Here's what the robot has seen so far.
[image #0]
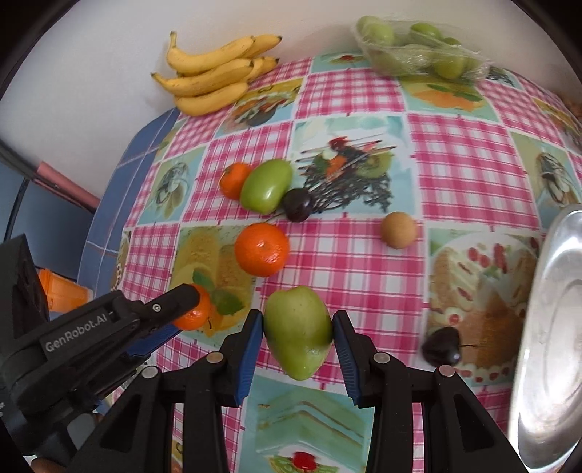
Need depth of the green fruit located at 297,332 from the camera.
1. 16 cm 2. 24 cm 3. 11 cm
3
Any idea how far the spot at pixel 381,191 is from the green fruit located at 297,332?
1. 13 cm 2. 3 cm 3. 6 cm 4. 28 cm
1
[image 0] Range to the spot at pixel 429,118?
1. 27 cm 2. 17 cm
2
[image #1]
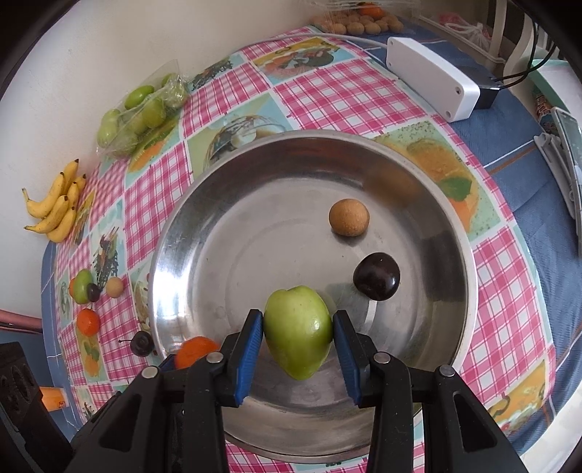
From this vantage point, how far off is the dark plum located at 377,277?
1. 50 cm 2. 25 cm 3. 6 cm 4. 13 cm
4
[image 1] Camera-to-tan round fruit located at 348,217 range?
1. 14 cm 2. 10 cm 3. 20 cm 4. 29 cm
1
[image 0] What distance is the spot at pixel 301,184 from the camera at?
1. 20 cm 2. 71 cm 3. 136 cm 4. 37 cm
1
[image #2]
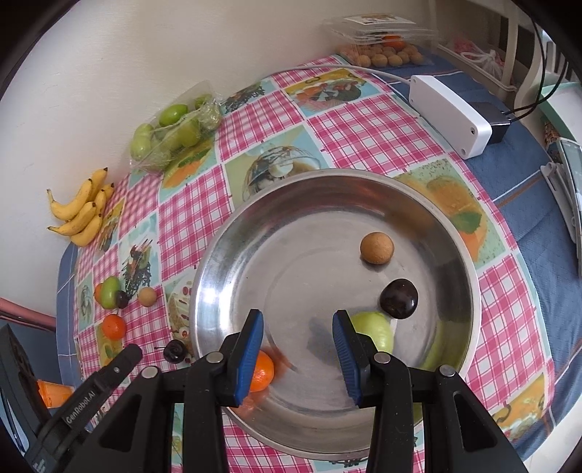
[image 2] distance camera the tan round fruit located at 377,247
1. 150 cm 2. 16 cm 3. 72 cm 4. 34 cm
2
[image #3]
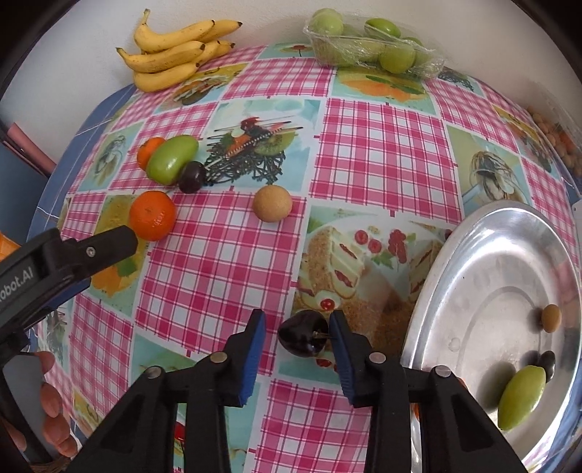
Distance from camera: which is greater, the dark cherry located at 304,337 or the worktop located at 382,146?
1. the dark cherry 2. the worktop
2
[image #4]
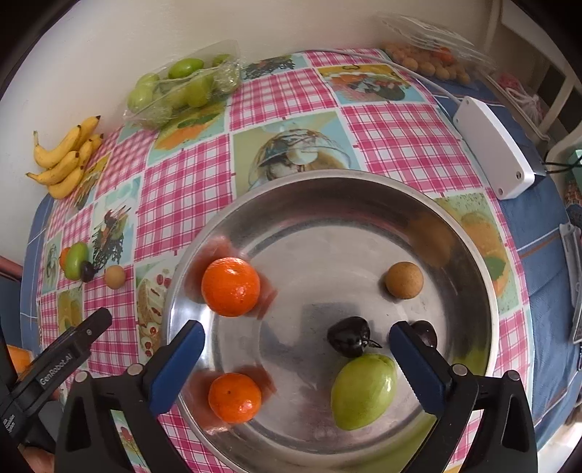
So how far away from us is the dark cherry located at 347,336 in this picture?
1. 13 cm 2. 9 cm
1
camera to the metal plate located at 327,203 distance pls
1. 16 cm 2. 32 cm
1
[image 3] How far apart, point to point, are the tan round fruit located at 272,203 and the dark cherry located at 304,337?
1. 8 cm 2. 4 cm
1
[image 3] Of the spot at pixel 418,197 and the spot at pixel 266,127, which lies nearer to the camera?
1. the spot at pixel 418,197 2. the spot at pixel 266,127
1
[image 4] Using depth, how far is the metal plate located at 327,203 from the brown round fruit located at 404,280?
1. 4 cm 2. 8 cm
2
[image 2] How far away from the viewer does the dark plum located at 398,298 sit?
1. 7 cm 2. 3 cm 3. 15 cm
3
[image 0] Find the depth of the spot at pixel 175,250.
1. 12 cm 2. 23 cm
2
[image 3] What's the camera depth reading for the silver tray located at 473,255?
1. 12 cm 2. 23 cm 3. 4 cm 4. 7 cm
1
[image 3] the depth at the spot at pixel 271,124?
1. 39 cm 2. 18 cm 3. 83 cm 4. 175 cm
2
